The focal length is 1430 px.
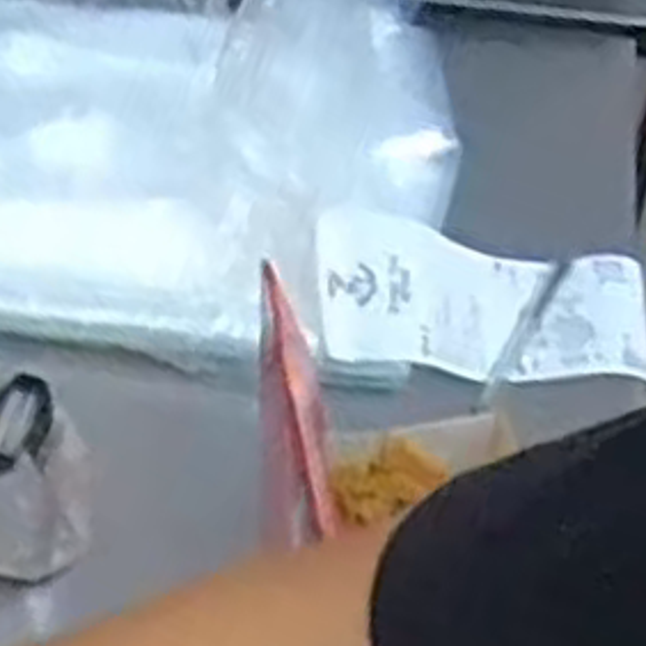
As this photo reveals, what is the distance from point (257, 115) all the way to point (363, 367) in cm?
14.1

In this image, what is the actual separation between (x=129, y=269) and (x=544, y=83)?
335 mm

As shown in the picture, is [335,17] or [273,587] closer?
[273,587]

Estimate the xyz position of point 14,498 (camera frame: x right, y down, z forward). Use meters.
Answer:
(-0.127, 0.072, 0.593)

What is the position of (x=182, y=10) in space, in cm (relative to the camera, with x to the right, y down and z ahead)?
(-8.7, -19.3, 87.2)

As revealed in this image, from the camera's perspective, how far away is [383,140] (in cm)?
80.3

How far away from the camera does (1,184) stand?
29.65 inches

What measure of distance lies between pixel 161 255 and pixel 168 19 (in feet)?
0.599

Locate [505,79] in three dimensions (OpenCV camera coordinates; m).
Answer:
(0.118, -0.159, 0.928)

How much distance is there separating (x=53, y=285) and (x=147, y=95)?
5.36 inches

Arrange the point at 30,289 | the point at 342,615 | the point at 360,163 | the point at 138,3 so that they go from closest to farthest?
the point at 342,615 < the point at 30,289 < the point at 360,163 < the point at 138,3

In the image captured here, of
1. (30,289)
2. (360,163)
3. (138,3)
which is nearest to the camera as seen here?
(30,289)

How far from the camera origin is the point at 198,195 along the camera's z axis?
28.21 inches

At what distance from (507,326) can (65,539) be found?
250 mm

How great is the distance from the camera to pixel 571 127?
96.5 cm

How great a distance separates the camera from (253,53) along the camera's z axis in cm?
76.5

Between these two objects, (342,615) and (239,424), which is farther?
(239,424)

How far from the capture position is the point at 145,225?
0.728 metres

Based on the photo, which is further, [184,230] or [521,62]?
[521,62]

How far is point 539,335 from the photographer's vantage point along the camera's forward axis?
737mm

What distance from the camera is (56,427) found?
60.7 cm

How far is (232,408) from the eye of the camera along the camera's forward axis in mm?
711

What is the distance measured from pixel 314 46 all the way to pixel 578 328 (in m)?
0.220
